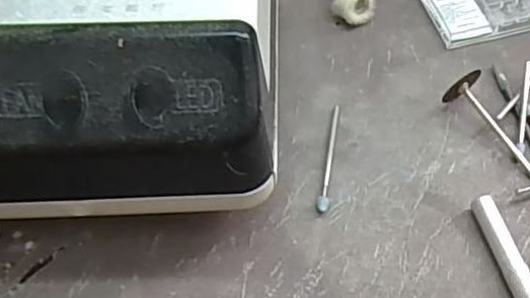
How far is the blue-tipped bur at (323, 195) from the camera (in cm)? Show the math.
Edges: (339, 105), (319, 214)
True size ≈ 3.9 cm
Apparent size = sqrt((339 - 319)^2 + (214 - 105)^2) = 111 px
Focal length ≈ 590 px
Depth = focal length * true size / apparent size = 590 * 3.9 / 111 = 20.7 cm
